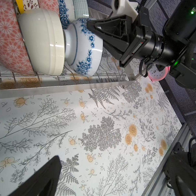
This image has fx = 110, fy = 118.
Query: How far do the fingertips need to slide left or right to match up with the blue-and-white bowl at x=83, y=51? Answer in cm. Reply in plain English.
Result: The left/right gap between the gripper fingers and the blue-and-white bowl at x=83, y=51 measures 5.3 cm to the left.
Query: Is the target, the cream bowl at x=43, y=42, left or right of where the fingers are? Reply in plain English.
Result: With respect to the fingers, the cream bowl at x=43, y=42 is located on the left.
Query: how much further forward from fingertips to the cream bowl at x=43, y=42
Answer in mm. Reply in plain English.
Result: The axial distance from the jaws to the cream bowl at x=43, y=42 is 129 mm.
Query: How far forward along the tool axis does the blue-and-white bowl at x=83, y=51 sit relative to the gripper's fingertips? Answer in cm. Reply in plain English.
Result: Measured along the approach axis, the fingertips are short of the blue-and-white bowl at x=83, y=51 by 15.0 cm.
